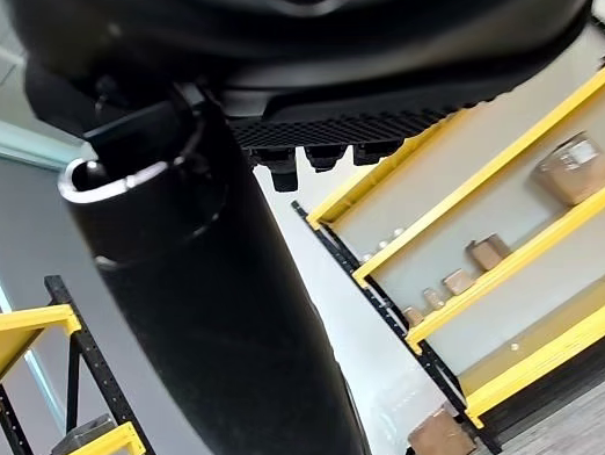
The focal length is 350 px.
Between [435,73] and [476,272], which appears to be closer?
[435,73]

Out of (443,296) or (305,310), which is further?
(443,296)

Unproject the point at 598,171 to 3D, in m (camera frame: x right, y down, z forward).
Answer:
(1.089, -0.207, 1.347)

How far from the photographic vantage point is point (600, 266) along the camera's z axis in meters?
1.56

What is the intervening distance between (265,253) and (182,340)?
0.91 inches

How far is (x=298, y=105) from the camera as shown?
0.06m

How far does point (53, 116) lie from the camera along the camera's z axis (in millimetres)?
58

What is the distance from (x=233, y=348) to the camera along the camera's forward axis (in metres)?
0.07

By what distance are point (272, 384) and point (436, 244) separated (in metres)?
1.77

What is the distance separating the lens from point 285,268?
69mm

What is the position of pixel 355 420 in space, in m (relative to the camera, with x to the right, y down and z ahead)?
(0.014, 0.051, 0.093)

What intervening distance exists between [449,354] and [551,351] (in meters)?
0.47

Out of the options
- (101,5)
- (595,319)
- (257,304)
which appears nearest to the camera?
(101,5)

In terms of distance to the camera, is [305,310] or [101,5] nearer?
[101,5]

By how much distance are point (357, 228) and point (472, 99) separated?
1.75 metres

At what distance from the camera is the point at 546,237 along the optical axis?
1310 millimetres

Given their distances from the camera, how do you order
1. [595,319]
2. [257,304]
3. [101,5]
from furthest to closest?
[595,319]
[257,304]
[101,5]

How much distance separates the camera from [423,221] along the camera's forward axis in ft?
4.50

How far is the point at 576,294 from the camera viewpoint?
5.190 feet

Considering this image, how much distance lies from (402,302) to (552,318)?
607 millimetres

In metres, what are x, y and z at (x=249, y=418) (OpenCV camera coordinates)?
(-0.011, 0.041, 0.074)

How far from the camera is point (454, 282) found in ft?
4.88

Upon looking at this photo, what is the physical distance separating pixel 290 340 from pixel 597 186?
5.554 ft
